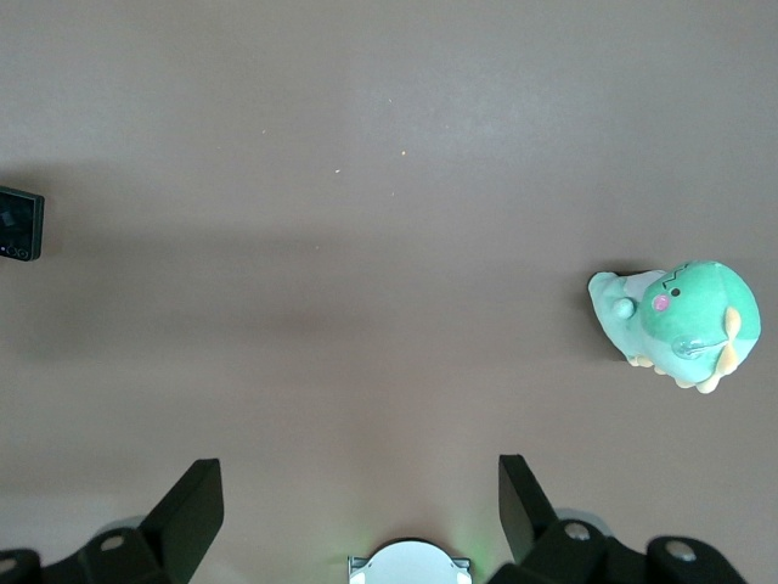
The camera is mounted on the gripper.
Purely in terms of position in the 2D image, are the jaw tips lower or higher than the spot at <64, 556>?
higher

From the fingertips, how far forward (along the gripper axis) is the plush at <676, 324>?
approx. 29.0 cm

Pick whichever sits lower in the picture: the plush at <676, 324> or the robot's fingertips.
the robot's fingertips

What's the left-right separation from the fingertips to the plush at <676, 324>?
right by 29.1 cm

